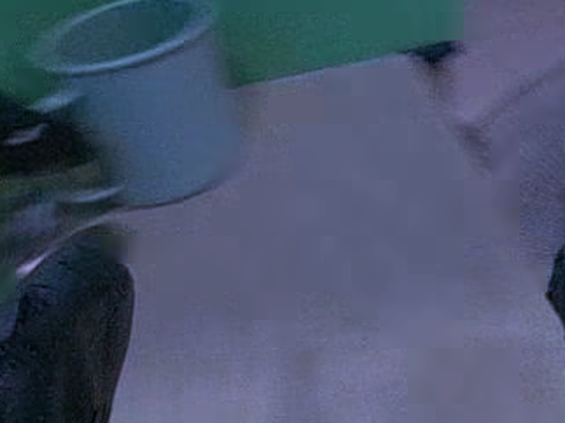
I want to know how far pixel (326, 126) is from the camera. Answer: 37.1 cm
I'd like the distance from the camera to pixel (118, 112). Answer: 30.5 cm
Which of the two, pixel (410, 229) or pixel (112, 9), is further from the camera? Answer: pixel (112, 9)
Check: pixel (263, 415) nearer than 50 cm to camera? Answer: yes
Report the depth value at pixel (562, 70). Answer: 75.7 cm
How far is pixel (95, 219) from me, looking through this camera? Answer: 34.0 cm
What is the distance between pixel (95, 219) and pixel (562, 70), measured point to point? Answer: 59.3 cm
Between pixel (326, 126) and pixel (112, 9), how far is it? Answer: 12.5 cm
